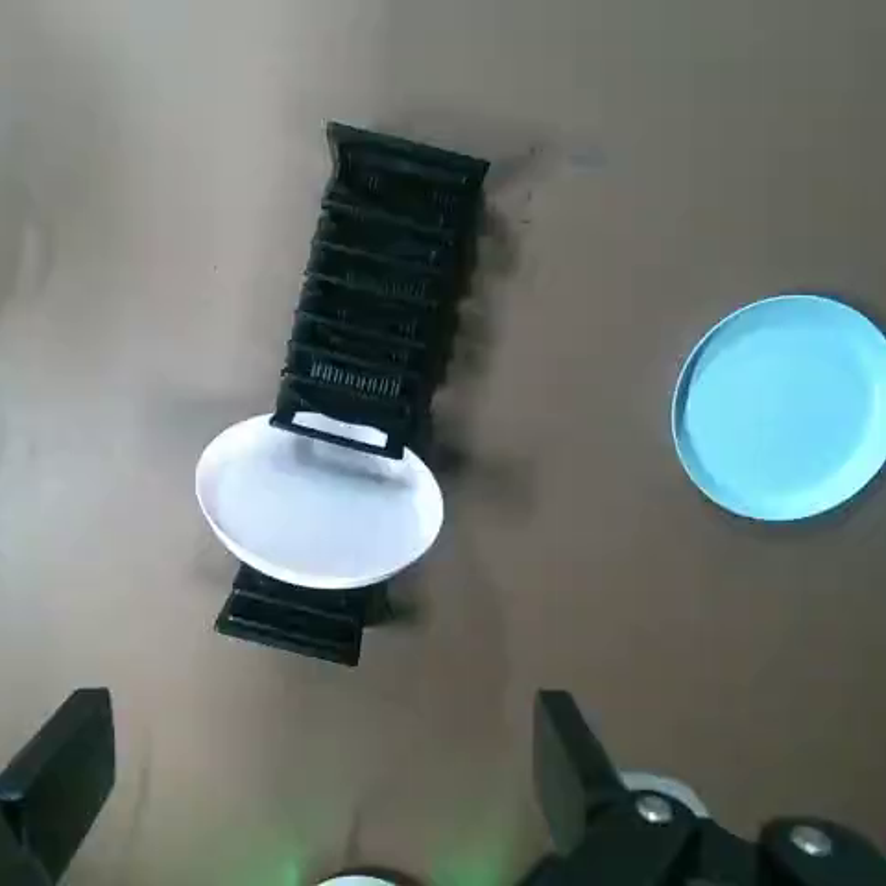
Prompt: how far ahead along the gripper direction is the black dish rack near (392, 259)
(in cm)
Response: 41.9 cm

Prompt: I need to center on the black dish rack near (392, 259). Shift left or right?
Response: Right

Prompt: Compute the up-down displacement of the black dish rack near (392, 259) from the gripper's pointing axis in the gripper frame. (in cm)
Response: 15.2 cm up

